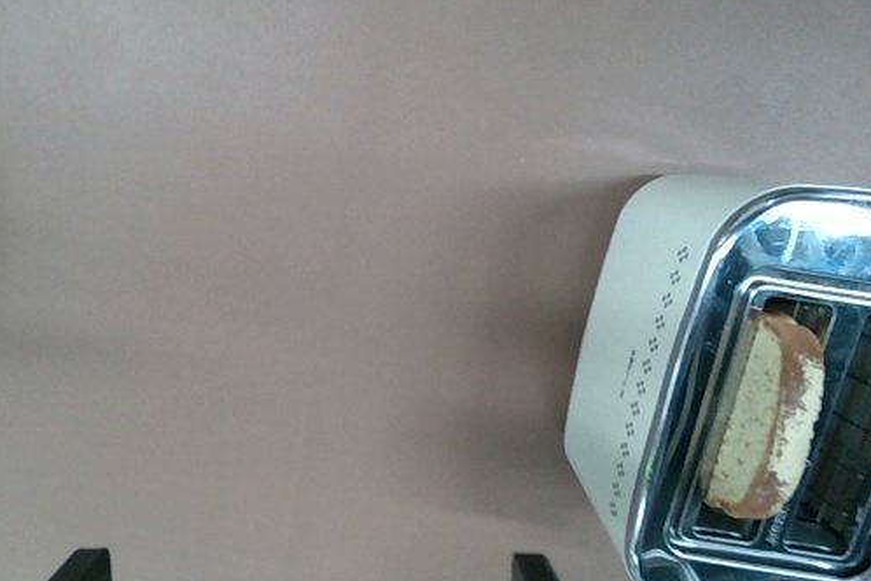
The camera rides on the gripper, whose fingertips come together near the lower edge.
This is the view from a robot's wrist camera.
sideways move needed to align with the bread at pixel (768, 406) in mm? Answer: right: 211
With 250 millimetres more along my pointing direction, would I still be short of the bread at pixel (768, 406)? Answer: nope
